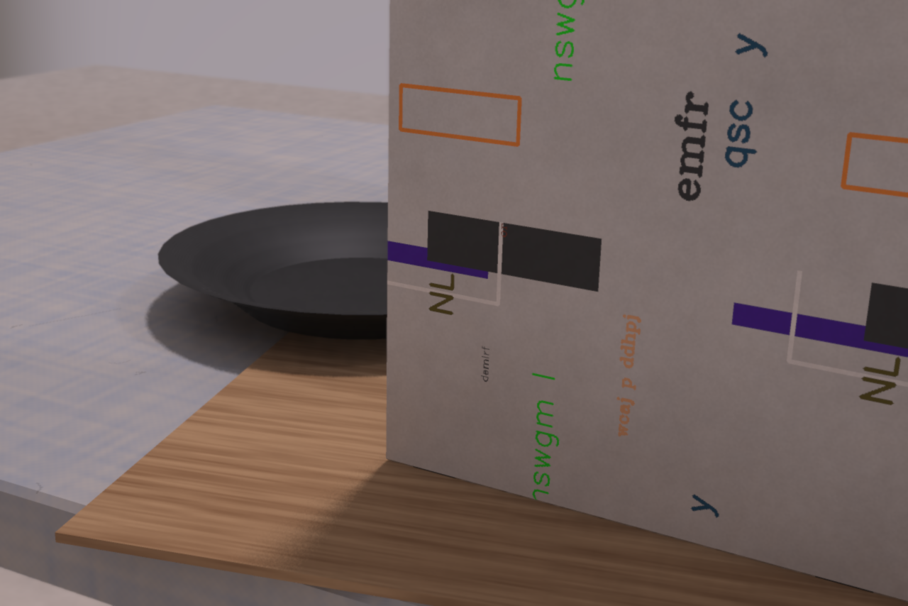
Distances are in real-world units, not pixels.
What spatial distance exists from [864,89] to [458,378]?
12.3cm

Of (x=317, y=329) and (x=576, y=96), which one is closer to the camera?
(x=576, y=96)

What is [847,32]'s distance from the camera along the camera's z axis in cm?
24.4

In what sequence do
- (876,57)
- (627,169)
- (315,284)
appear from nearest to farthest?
1. (876,57)
2. (627,169)
3. (315,284)

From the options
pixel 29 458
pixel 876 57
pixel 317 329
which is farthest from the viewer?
pixel 317 329

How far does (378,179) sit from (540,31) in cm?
39.8

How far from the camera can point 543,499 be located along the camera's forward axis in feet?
1.018

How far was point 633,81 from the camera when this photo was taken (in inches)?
10.59

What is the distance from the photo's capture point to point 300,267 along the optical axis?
0.487 metres

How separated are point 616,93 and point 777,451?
89 mm

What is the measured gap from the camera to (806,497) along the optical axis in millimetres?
275

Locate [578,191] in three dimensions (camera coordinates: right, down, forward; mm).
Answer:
(29, -26, 282)

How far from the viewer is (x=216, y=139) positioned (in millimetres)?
763

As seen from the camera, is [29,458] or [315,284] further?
[315,284]

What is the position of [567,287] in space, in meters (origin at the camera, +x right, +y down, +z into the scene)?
(0.027, -0.004, 0.291)

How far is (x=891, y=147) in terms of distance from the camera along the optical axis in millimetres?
246

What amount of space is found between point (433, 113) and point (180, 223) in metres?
0.302

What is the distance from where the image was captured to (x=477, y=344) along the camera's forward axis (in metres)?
0.307

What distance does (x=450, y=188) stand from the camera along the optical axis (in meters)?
0.299

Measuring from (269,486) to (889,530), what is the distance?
15.2 cm

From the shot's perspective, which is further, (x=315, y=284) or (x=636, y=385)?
(x=315, y=284)

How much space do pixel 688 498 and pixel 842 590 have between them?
0.130 ft

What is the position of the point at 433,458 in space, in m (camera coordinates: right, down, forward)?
(-0.006, 0.041, 0.324)
